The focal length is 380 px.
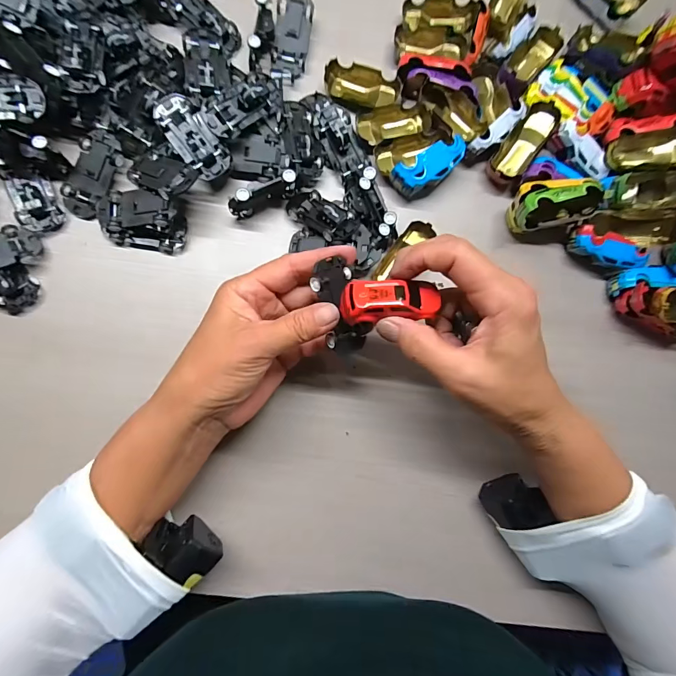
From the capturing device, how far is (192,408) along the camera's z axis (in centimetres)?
22.0

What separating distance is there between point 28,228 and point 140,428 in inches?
7.50

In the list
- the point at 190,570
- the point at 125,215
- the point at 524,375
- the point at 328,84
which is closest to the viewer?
the point at 524,375

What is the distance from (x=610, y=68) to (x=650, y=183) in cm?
10.7

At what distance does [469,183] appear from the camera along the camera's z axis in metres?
0.34

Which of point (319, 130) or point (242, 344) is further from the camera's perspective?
point (319, 130)

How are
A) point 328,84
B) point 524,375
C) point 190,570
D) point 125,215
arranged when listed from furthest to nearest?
1. point 328,84
2. point 125,215
3. point 190,570
4. point 524,375

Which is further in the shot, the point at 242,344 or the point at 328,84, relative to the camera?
the point at 328,84

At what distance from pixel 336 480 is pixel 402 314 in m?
0.15

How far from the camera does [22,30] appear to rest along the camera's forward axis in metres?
0.27

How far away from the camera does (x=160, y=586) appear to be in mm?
234

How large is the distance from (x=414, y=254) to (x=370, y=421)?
0.15 metres

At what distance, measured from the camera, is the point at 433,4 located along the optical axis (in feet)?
1.13

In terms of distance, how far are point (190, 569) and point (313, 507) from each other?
9.6cm

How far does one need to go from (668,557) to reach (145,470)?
1.060 ft

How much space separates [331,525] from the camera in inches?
11.71

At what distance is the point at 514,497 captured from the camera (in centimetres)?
27.5

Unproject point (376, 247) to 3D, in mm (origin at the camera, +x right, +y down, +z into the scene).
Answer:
(31, -72, 301)

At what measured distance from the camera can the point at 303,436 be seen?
1.013 ft

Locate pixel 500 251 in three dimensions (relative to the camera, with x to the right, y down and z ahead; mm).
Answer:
(146, -77, 340)

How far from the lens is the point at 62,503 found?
0.22 m

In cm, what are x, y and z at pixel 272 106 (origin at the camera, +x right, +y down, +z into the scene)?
(-5.2, -18.3, 30.0)

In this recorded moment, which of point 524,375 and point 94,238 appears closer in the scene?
point 524,375
